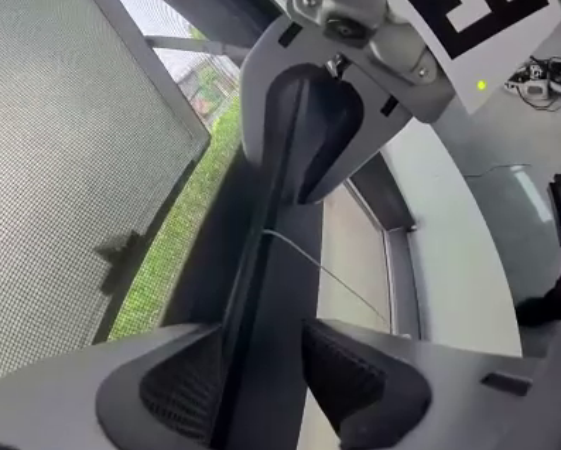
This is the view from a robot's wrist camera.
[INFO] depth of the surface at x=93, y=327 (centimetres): 24.8
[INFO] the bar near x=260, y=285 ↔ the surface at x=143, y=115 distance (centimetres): 49.3
